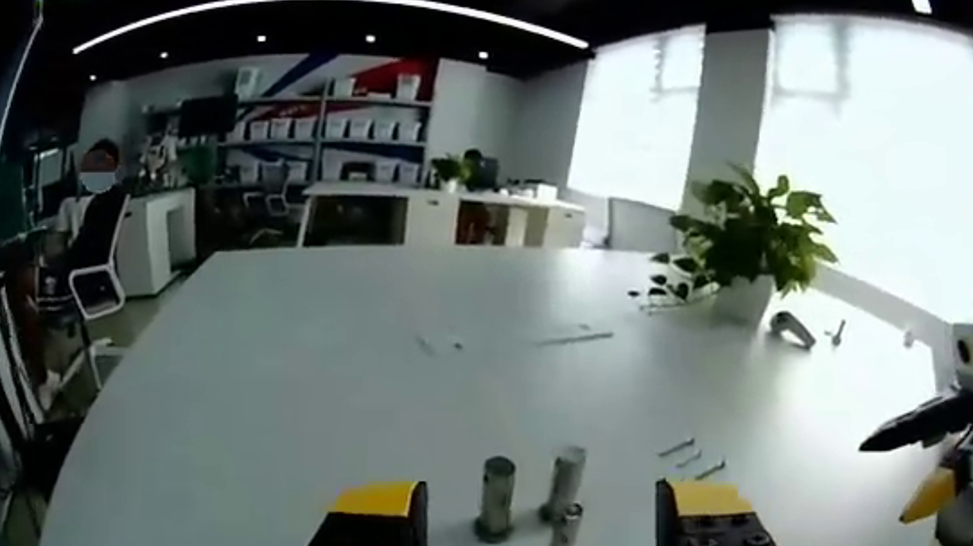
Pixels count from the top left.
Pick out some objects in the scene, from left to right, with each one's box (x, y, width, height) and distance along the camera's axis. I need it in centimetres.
white storage bin: [239, 162, 21, 23]; 376.4 cm
white storage bin: [287, 160, 22, 23]; 407.9 cm
white storage bin: [293, 117, 23, 21]; 393.7 cm
white storage bin: [325, 117, 23, 21]; 410.5 cm
white storage bin: [348, 119, 25, 21]; 421.8 cm
white storage bin: [373, 119, 24, 21]; 434.7 cm
white storage bin: [373, 160, 26, 23]; 457.6 cm
white storage bin: [395, 74, 25, 27]; 433.4 cm
white storage bin: [397, 120, 25, 22]; 451.2 cm
white storage bin: [397, 162, 23, 23]; 469.2 cm
white cabinet: [402, 192, 58, 54]; 273.9 cm
green potted plant: [431, 154, 39, 38]; 305.5 cm
metal cylinder: [474, 456, 41, 86]; 22.2 cm
metal cylinder: [539, 445, 48, 78]; 22.4 cm
green potted plant: [648, 163, 189, 162]; 73.0 cm

